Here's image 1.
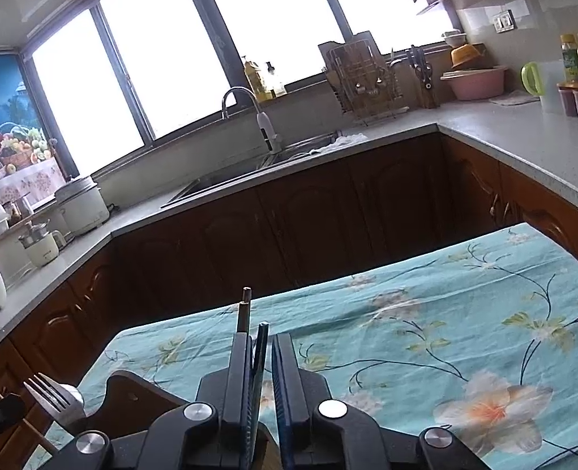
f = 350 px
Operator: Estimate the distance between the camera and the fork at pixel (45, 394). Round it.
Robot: Roughly 0.2 m.
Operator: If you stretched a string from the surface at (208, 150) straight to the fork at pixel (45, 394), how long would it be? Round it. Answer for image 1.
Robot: 1.8 m or so.
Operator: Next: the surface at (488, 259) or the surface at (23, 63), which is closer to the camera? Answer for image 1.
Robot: The surface at (488, 259).
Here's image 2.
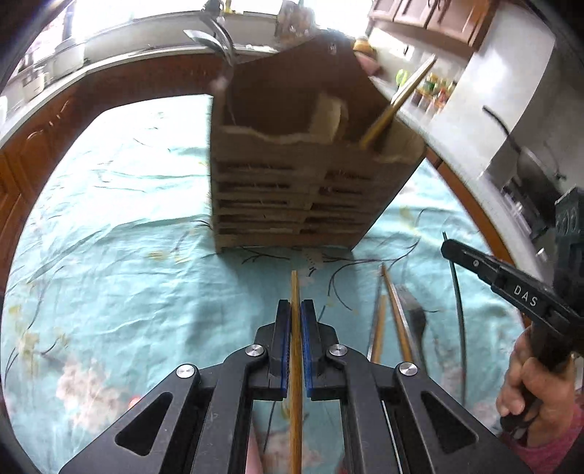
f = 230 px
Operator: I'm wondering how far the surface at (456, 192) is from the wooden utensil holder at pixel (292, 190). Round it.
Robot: Best guess: 0.6 m.
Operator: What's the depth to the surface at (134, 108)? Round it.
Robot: The depth is 0.3 m.
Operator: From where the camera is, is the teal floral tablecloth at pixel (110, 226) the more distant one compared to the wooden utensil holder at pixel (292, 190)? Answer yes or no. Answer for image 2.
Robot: Yes
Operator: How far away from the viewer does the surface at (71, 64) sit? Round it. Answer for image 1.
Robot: About 1.8 m.
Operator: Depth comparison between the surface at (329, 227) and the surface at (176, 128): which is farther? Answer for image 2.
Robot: The farther one is the surface at (176, 128).
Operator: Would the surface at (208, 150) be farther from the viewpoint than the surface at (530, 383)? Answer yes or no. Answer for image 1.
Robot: Yes
